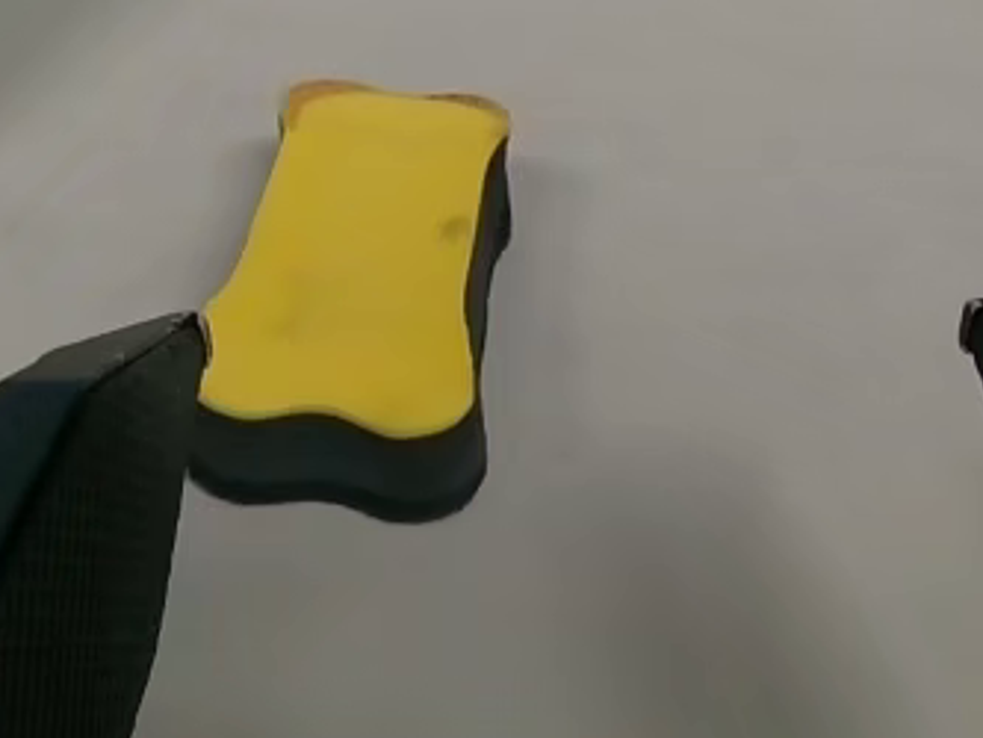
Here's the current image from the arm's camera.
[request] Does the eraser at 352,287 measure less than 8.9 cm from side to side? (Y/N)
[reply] Y
